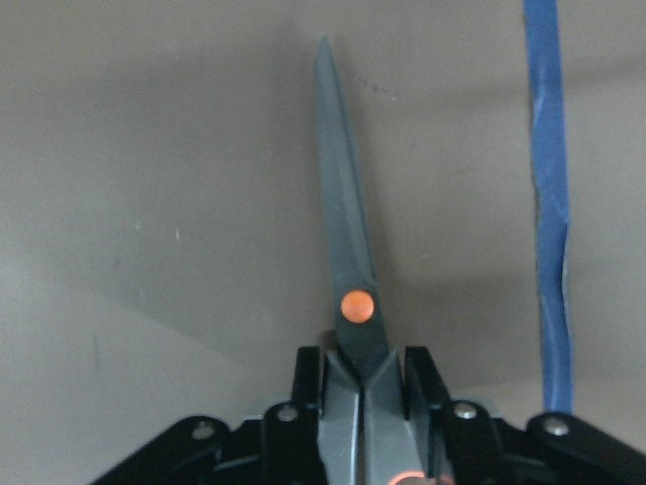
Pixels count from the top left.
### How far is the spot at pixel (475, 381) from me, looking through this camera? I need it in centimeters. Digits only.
16.2

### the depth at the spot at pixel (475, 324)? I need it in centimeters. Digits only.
15.9

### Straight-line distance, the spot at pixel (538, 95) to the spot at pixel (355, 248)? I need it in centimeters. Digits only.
7.6

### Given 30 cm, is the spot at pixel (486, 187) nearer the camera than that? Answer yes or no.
Yes

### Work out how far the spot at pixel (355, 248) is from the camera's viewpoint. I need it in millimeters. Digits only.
143

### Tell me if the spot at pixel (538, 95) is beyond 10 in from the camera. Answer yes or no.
No

